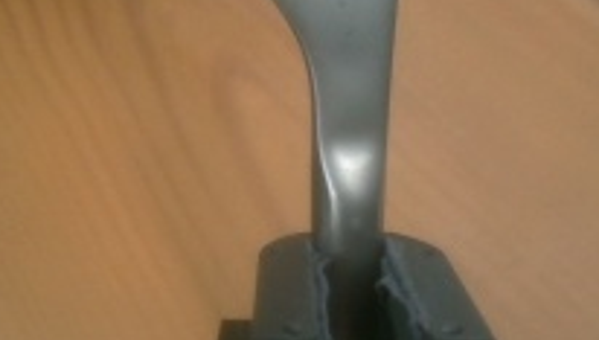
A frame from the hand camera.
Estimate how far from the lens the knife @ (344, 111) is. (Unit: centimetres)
I'd estimate 8.3 centimetres.
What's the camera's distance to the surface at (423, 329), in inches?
Somewhere near 2.8 inches.
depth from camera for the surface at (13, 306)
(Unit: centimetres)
Maybe 20.2 centimetres.
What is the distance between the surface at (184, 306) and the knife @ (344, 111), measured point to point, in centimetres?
Somewhere around 12.9 centimetres.
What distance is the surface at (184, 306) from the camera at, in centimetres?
It's about 19.5 centimetres away.
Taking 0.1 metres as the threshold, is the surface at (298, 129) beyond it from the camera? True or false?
true
